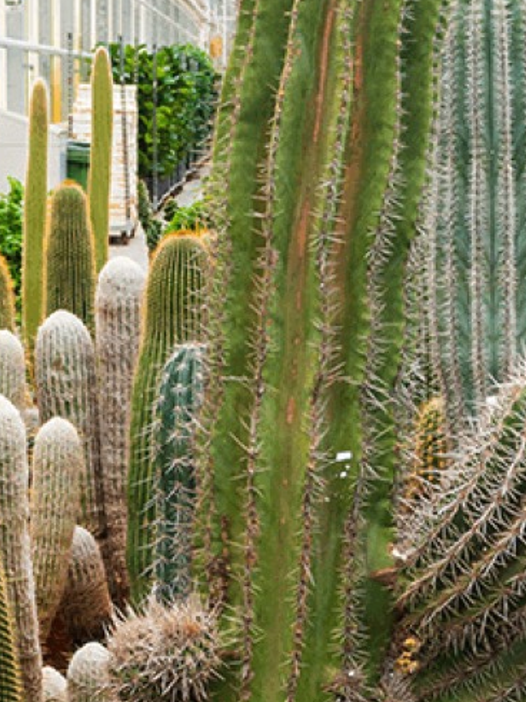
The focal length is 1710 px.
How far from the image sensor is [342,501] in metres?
2.33

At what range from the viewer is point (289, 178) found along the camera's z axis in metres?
2.28

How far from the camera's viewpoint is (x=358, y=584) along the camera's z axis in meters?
2.35

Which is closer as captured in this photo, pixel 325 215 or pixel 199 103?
pixel 325 215

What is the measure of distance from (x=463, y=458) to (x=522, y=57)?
65.0 inches

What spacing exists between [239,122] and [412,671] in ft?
2.60

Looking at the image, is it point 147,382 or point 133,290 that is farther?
point 133,290

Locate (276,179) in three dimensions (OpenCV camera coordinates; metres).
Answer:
(0.02, -0.23, 2.28)

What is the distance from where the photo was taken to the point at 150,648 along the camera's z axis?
2.31 m

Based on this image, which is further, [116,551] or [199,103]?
[199,103]

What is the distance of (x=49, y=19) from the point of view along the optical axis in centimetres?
1657

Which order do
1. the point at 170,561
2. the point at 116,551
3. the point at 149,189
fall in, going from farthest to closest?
1. the point at 149,189
2. the point at 116,551
3. the point at 170,561

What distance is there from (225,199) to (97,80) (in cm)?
495

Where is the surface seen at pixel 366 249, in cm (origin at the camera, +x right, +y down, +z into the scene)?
(14, -14, 229)

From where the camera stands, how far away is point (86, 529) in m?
4.79

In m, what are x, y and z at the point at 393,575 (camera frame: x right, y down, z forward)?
(0.18, 0.31, 2.36)

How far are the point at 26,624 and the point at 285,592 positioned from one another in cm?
132

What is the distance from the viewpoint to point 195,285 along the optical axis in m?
4.23

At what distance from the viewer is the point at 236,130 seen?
2.33 m

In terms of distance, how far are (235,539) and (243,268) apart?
0.37m

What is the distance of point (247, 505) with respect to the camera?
233 cm

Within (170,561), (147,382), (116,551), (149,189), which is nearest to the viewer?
(170,561)

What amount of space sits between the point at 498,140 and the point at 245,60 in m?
1.53
